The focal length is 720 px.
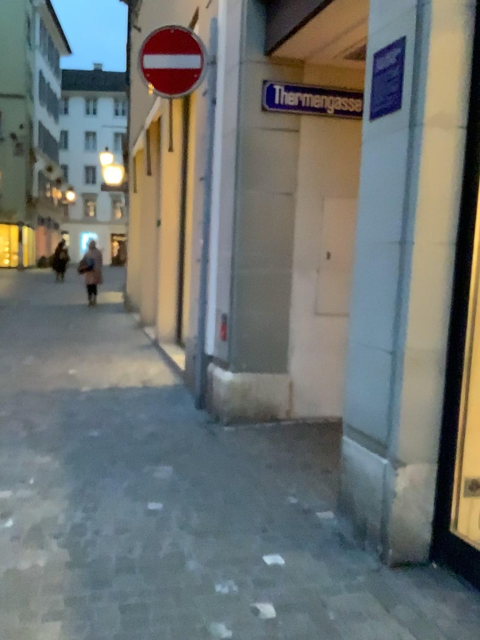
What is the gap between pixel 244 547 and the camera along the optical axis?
3.09 metres

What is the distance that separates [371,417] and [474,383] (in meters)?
0.46

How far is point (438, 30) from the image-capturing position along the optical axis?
2776 mm

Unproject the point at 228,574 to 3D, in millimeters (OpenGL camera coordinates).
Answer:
(-47, -1014, -2816)

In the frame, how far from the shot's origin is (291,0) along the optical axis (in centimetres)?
436

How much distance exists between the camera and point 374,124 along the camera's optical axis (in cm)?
307

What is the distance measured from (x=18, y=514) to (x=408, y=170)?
7.75ft

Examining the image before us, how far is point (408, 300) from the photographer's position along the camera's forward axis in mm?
2868

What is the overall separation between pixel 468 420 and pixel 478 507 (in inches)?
14.6

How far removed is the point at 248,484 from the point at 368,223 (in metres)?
1.65

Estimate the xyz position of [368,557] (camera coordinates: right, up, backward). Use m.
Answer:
(0.55, -1.01, -3.03)

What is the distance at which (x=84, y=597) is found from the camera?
101 inches

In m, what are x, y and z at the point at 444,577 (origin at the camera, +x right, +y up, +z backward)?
(0.82, -1.03, -2.85)

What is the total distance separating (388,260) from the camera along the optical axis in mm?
3075

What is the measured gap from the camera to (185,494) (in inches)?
148

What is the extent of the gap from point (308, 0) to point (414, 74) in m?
1.65

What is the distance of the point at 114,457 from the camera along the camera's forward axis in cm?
435
